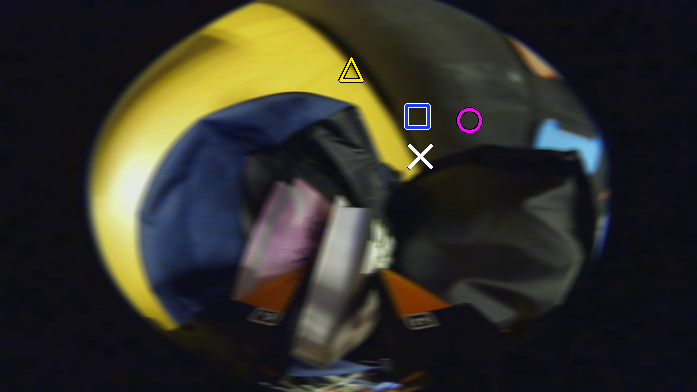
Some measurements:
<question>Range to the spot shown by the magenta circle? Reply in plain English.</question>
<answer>Maybe 22.0 centimeters.</answer>
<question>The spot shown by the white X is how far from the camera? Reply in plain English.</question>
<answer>Approximately 39.8 centimeters.</answer>
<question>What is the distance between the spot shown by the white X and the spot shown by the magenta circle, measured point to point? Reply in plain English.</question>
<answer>Looks like 18.4 centimeters.</answer>
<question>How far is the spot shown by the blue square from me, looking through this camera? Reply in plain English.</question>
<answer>Maybe 28.0 centimeters.</answer>
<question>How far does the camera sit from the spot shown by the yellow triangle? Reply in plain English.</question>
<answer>Depth: 21.6 centimeters.</answer>
